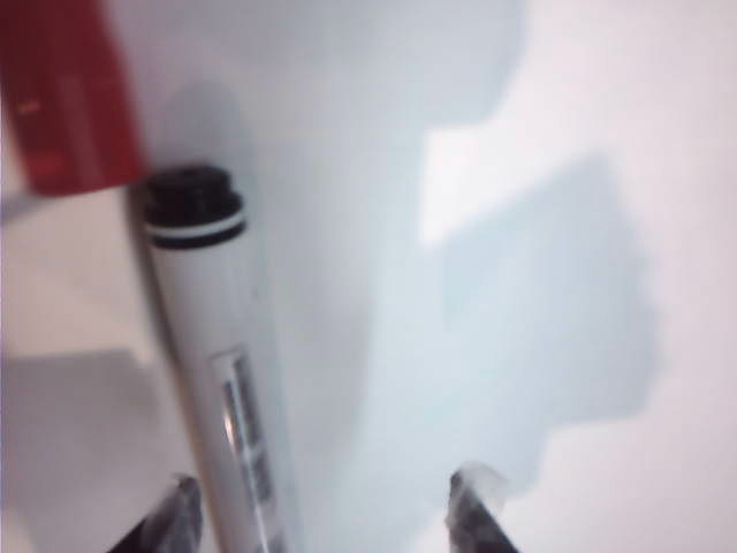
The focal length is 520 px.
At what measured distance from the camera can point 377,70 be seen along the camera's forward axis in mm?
90

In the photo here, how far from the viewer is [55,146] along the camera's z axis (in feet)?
0.241

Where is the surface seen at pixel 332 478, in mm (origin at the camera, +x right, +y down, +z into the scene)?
(-11, 53, 136)

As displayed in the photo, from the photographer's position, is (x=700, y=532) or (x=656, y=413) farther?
(x=700, y=532)

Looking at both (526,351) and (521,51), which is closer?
(521,51)

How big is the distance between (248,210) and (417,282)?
0.039 m

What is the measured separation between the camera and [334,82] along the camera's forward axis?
89mm

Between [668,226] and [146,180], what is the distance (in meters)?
0.110

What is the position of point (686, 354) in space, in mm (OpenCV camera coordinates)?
(84, 21, 142)

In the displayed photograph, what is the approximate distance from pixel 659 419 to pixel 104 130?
15.7 centimetres

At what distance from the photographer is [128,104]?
0.276 feet

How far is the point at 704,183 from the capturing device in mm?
116

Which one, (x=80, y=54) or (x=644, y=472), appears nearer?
(x=80, y=54)

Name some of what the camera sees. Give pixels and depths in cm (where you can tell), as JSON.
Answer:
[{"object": "black marker", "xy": [220, 381]}, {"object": "red cap", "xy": [68, 104], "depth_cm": 7.3}]

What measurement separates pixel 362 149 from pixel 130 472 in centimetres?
9.0

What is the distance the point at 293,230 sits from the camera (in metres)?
0.101

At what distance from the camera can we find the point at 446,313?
11.9cm

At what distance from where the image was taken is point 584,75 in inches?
3.85
